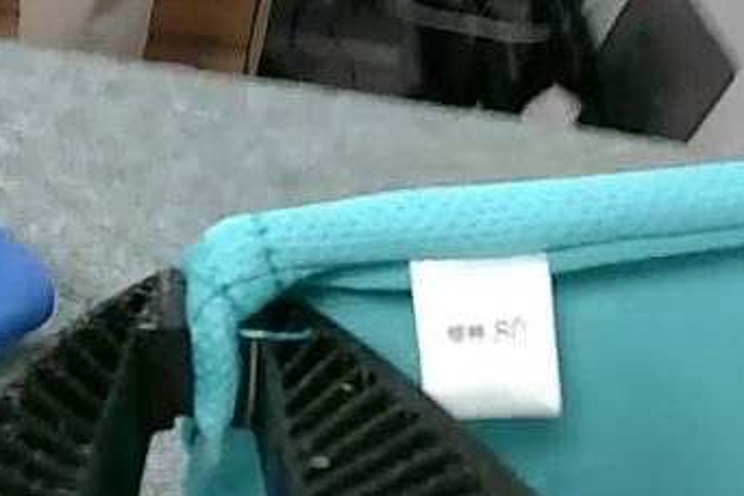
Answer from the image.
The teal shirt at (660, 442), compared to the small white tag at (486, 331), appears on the right side in the image.
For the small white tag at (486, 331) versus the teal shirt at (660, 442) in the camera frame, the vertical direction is up.
